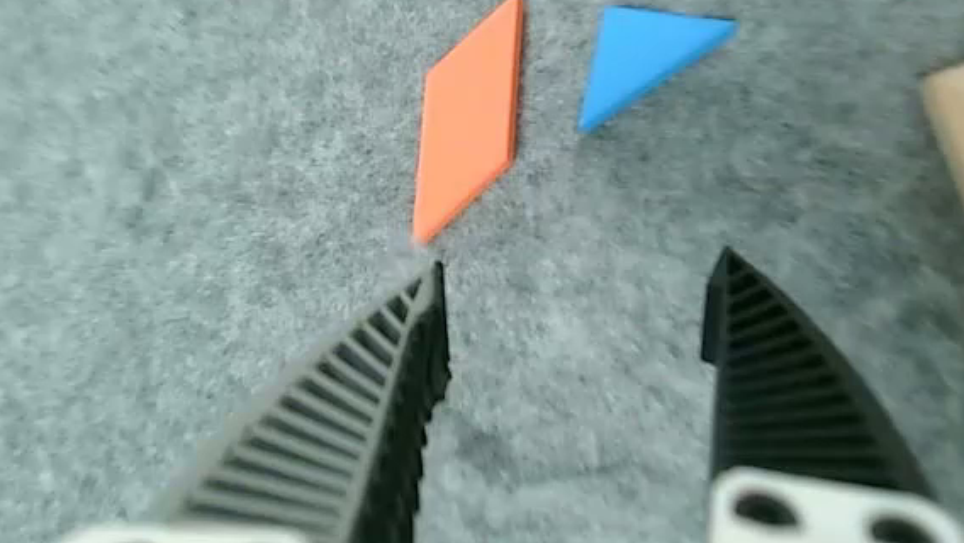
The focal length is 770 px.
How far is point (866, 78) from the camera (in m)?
0.197
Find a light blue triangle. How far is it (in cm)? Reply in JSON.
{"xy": [642, 58], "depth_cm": 20.6}
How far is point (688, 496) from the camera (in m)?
0.190
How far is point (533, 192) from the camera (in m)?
0.207
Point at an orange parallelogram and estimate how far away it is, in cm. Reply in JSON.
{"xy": [469, 117], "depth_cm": 21.2}
